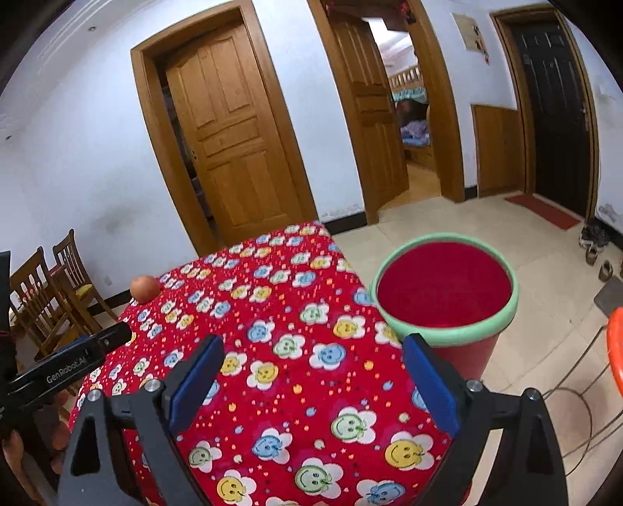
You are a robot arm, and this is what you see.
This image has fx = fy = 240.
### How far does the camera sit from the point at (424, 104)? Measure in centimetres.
271.3 cm, roughly.

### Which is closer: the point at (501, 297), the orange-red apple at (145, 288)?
That would be the point at (501, 297).

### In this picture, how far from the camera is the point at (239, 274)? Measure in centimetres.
The depth is 45.0 cm.

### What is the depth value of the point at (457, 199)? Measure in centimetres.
178.0 cm from the camera.

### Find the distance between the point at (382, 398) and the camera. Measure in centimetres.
It's about 18.3 cm away.

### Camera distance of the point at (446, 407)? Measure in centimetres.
Close to 6.2 cm.

